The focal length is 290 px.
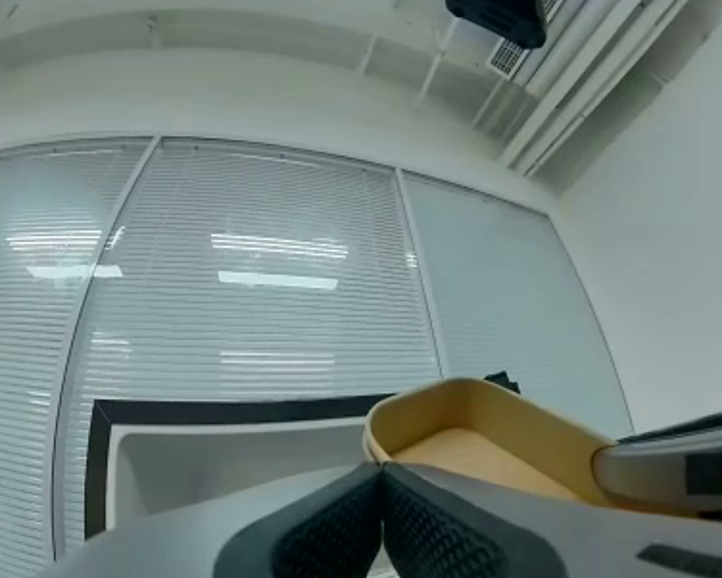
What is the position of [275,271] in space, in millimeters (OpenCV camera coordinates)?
(-271, -57, 909)

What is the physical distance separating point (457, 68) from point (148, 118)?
1.94m

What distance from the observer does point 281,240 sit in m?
0.97

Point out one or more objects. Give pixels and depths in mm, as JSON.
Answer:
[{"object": "container", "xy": [498, 440], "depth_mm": 173}]

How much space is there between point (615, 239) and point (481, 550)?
2.02 m

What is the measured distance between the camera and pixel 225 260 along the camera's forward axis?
877 millimetres

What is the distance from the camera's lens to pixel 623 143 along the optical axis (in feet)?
4.40

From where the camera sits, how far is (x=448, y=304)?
3.410ft

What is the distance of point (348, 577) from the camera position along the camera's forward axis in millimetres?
69

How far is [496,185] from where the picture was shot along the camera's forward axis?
5.204ft

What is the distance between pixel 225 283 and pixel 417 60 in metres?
1.99

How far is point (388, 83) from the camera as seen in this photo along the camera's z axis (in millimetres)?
1905

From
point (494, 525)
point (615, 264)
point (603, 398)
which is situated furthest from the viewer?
point (615, 264)

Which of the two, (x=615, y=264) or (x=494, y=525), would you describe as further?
(x=615, y=264)

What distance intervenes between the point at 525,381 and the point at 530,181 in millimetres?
1509

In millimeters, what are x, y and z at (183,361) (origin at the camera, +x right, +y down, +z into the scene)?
(-474, 186, 692)

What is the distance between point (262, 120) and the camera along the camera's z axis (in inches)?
49.18

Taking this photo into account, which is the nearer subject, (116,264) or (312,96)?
(116,264)
